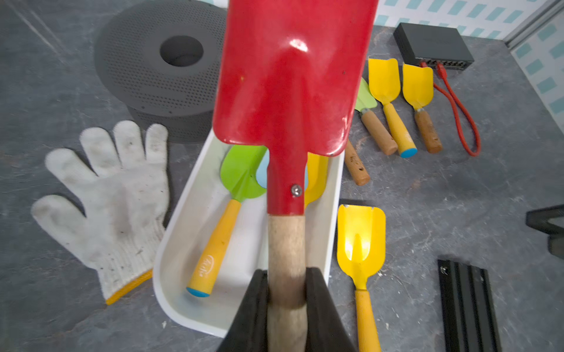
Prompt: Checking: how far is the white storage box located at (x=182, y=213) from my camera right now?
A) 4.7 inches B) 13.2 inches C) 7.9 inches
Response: C)

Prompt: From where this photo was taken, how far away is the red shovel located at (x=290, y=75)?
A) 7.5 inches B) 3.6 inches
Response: B)

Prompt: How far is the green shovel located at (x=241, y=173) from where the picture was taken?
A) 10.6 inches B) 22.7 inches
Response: A)

